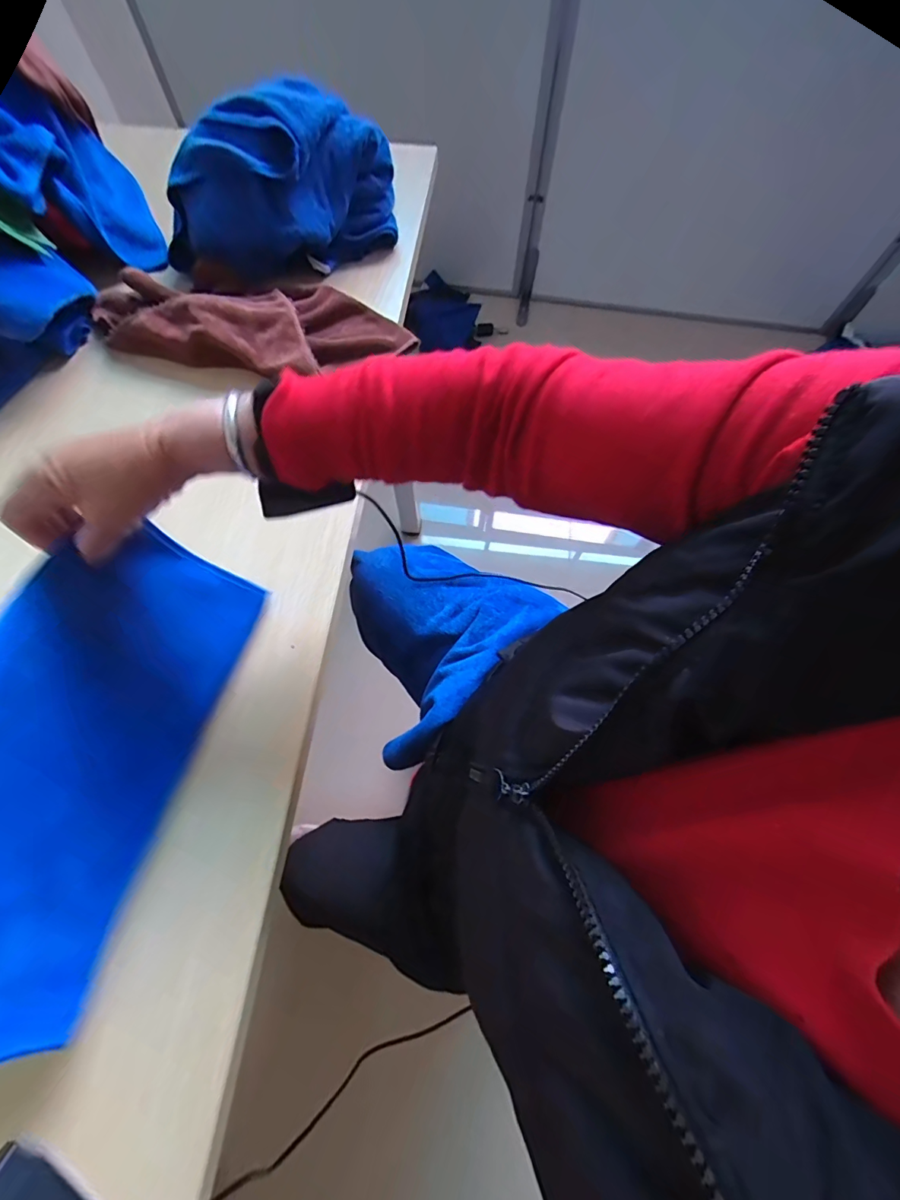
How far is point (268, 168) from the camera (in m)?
0.49
